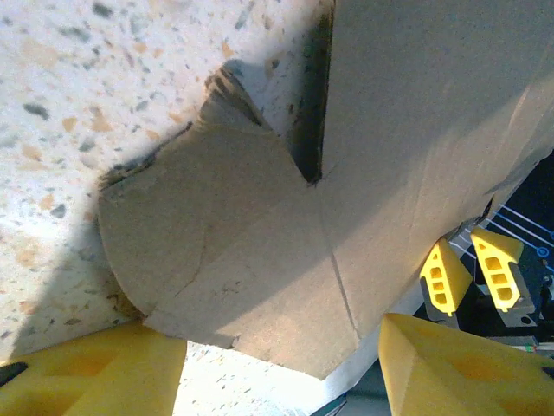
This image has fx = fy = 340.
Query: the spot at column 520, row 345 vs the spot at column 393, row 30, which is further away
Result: spot at column 520, row 345
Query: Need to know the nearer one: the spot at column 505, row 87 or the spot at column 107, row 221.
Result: spot at column 107, row 221
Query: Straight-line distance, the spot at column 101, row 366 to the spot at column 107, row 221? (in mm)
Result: 32
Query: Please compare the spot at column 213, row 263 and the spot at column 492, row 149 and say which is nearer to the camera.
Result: spot at column 213, row 263
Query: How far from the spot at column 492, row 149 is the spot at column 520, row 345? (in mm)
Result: 152
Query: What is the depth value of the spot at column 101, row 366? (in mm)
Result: 69
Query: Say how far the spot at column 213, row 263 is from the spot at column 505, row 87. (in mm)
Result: 178
